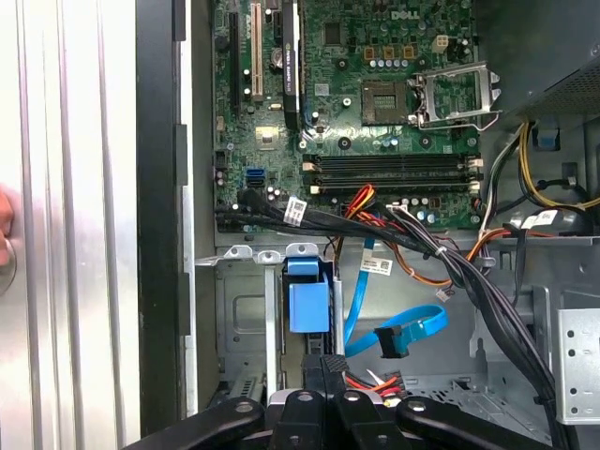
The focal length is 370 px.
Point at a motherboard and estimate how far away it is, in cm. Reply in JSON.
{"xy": [332, 107], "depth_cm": 34.4}
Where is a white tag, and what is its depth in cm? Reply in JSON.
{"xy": [296, 206], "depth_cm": 26.4}
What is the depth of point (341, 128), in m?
0.343
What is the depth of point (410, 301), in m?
0.354
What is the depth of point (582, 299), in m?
0.220
